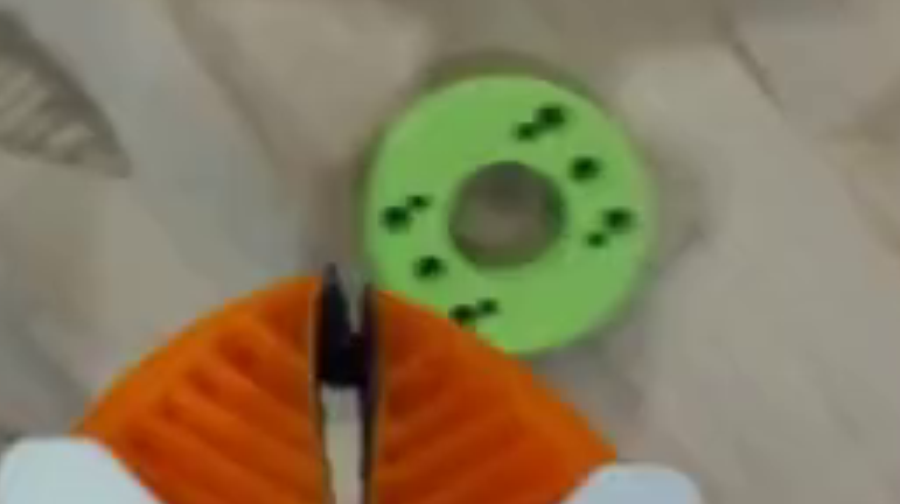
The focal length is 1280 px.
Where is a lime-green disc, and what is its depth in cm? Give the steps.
Pixel: (506, 131)
Endpoints: (382, 139), (644, 273)
Size in the image = √((644 − 382)² + (273 − 139)²) = 294 px
True size ≈ 9.1 cm
Depth = focal length × true size ÷ size in the image = 1280 × 9.1 ÷ 294 = 39.6 cm
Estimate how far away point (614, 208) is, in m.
0.393
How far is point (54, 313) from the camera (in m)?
0.428
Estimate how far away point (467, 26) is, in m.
0.400
